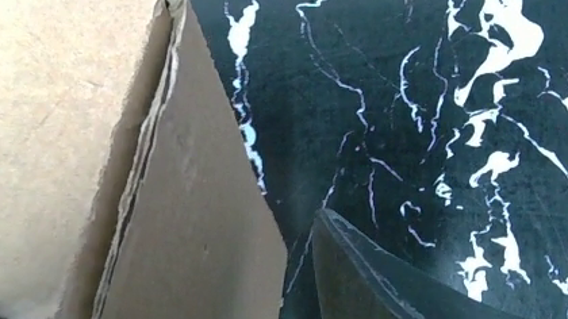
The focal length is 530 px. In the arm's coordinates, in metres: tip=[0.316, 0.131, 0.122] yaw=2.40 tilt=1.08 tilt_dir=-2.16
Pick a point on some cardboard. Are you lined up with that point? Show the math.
Cardboard: pixel (20, 152)
Where the gripper would land, going straight down: (229, 220)
Error right in the image ~ -0.013 m
Error up in the image ~ 0.007 m
Image right, in the arm's axes = (cos(yaw), sin(yaw)) = (cos(2.40), sin(2.40)) = (-0.737, 0.675)
Image up, in the arm's axes = (-sin(yaw), cos(yaw)) = (-0.675, -0.737)
Move = error right * image right + error up * image up = -0.013 * (-0.737, 0.675) + 0.007 * (-0.675, -0.737) = (0.005, -0.014) m
New position = tip + move = (0.316, 0.131) + (0.005, -0.014) = (0.321, 0.117) m
Distance to move = sqrt(0.005**2 + (-0.014)**2) = 0.015 m
Lined up (within 0.02 m)? 0.015 < 0.02, so yes
